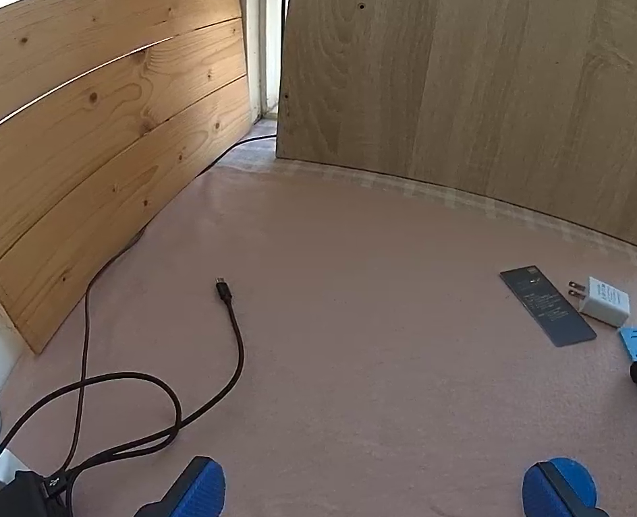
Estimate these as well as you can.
The scene depth at pixel (x=245, y=96) is 58.2 cm.
From the viewpoint of this photo, pixel (x=413, y=377) is 28.0 cm away.
The range from the camera to pixel (x=36, y=403) is 25.5 cm.
Measured from the camera, the farther of pixel (x=274, y=340) and pixel (x=119, y=513) is pixel (x=274, y=340).
